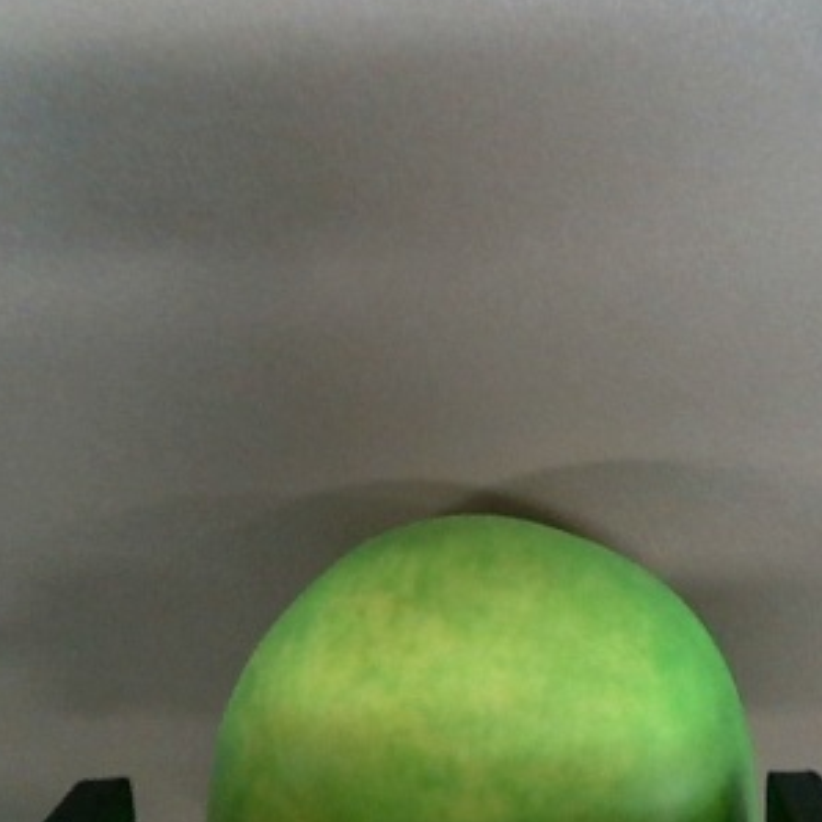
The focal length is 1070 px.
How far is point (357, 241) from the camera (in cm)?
16.5
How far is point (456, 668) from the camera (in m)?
0.133
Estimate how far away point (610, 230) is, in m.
0.164
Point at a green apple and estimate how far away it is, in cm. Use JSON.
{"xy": [489, 804], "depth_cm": 12.6}
